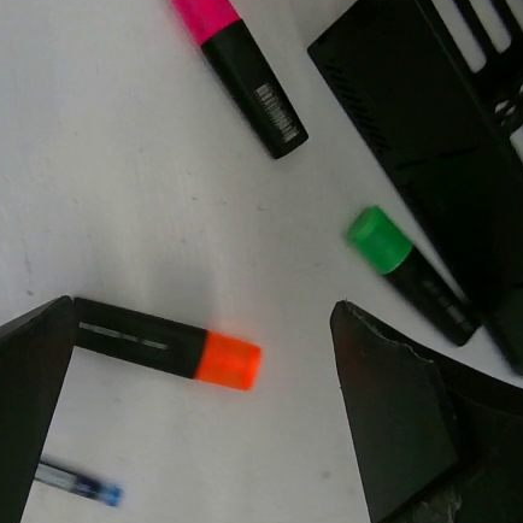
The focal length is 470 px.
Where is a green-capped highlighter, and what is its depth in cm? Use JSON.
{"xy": [375, 236], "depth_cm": 26.8}
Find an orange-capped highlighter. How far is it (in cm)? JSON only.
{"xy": [186, 351], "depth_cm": 24.4}
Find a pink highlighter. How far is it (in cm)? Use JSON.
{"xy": [219, 31], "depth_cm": 24.2}
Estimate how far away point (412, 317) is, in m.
0.293
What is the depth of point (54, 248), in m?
0.243
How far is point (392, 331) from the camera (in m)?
0.117
